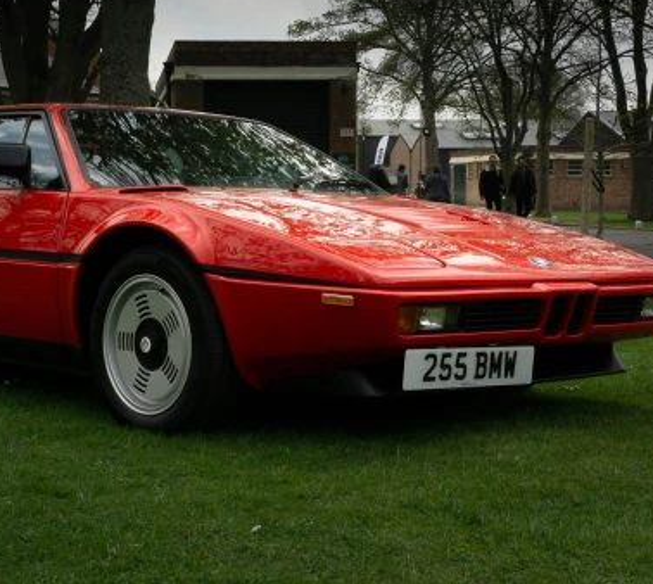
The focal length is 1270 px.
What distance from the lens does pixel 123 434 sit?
479 centimetres

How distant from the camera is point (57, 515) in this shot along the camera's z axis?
363 cm

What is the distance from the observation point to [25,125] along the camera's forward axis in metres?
5.82

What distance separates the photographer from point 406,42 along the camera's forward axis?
46380 millimetres

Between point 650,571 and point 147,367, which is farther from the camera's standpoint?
point 147,367

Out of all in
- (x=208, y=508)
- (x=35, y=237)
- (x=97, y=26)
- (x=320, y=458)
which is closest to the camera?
(x=208, y=508)

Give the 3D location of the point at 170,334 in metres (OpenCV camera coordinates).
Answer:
(-0.60, 0.16, 4.85)

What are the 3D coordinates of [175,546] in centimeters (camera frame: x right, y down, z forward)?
(-40, 67, 335)

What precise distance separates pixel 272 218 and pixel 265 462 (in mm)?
936

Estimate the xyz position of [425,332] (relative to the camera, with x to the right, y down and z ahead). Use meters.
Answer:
(0.34, 0.14, 4.38)

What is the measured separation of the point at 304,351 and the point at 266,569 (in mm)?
1392

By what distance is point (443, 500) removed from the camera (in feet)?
12.5

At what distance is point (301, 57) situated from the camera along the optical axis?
36.0 metres

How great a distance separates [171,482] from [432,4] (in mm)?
33364

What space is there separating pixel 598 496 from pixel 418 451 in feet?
2.56

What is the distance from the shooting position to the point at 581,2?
1469 inches

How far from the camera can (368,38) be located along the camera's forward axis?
45.7 meters

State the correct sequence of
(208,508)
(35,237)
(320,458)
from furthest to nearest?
(35,237), (320,458), (208,508)

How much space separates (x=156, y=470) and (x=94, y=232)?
1.22 metres

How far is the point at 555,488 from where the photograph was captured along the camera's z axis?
13.1ft

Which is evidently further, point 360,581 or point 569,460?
point 569,460

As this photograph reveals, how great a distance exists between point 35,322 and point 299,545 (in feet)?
7.64

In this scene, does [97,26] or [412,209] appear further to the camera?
[97,26]
